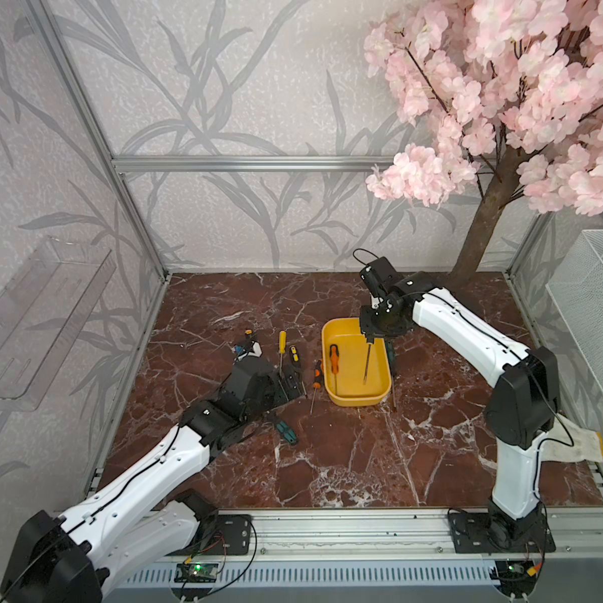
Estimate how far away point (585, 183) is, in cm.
52.4
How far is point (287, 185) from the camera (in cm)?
103.7
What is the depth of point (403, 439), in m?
0.88
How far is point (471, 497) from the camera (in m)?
0.80
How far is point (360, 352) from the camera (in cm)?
102.0
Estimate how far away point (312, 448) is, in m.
0.86
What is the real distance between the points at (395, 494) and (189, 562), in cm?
43.0
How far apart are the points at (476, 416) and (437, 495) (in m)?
0.22
